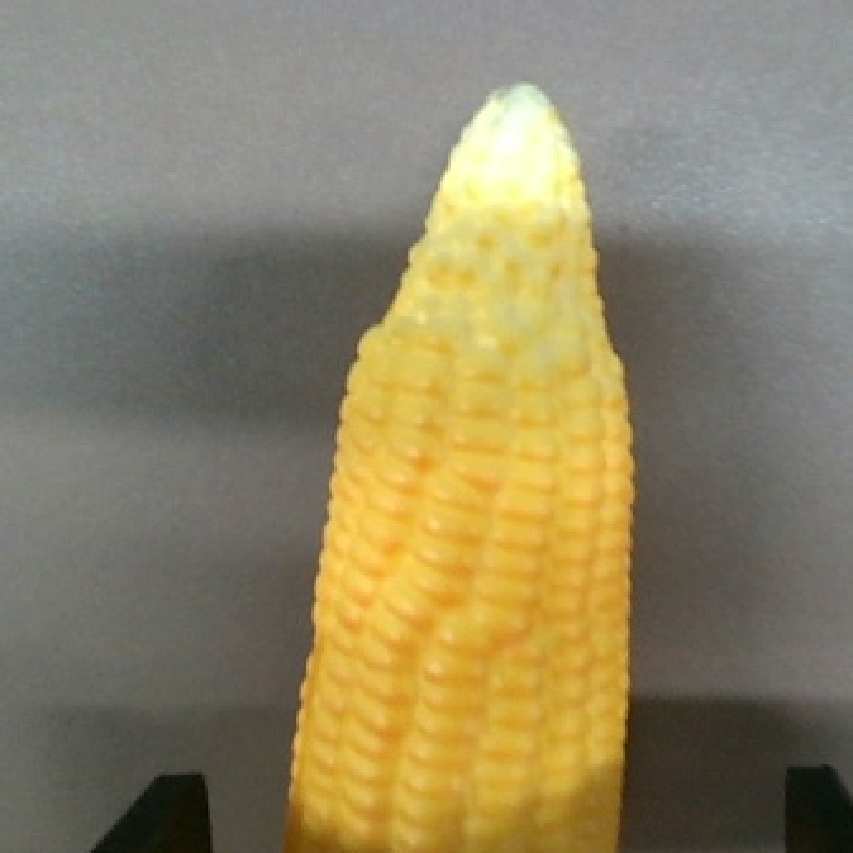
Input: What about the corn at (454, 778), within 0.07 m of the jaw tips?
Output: yes
